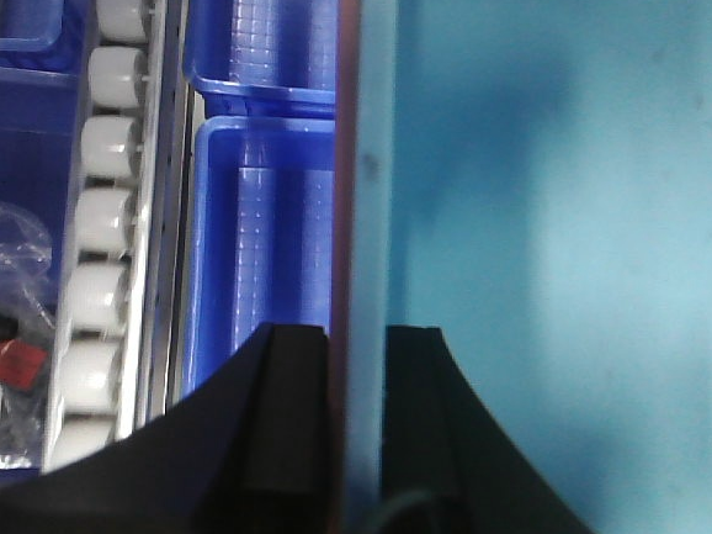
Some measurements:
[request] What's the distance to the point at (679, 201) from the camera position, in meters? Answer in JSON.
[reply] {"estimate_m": 0.189}
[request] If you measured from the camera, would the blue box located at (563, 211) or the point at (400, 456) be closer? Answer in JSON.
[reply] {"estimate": "point at (400, 456)"}
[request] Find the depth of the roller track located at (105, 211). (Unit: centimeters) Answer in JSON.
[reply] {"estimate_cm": 29.6}
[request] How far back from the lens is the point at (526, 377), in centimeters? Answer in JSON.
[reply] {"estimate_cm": 18.6}
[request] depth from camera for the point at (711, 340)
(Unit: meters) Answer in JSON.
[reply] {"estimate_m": 0.198}
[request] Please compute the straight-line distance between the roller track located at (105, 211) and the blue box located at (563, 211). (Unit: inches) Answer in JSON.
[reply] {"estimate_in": 8.6}
